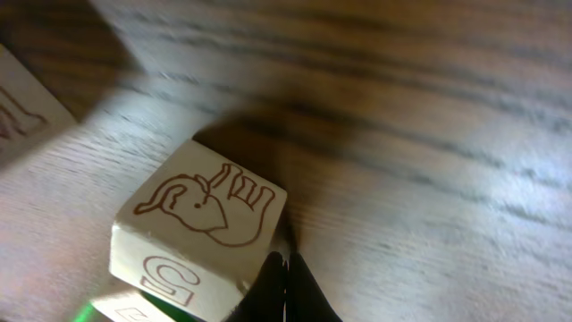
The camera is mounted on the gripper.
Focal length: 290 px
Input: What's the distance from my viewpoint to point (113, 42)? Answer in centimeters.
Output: Approx. 6.8 centimeters.
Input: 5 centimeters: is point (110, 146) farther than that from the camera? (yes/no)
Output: Yes.
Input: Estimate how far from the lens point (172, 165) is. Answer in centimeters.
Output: Approx. 7.5 centimeters.
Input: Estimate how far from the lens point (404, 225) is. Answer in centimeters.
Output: Approx. 7.8 centimeters.
